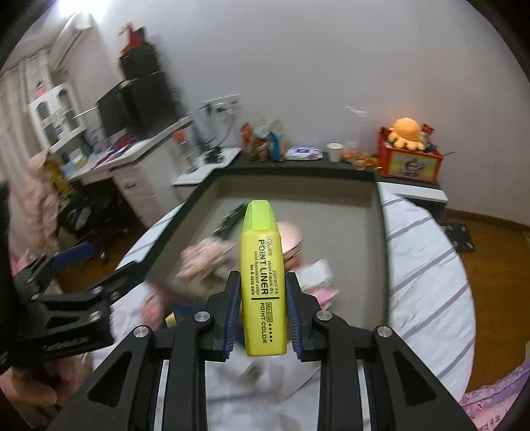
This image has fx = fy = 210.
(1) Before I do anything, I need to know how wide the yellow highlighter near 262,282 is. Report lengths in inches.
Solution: About 1.0 in.
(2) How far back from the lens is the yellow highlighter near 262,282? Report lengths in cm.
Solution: The yellow highlighter near 262,282 sits about 10.8 cm away.
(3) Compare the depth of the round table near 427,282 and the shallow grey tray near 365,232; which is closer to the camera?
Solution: Closer: the round table
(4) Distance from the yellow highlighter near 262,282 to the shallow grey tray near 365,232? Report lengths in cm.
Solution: 21.2 cm or so.
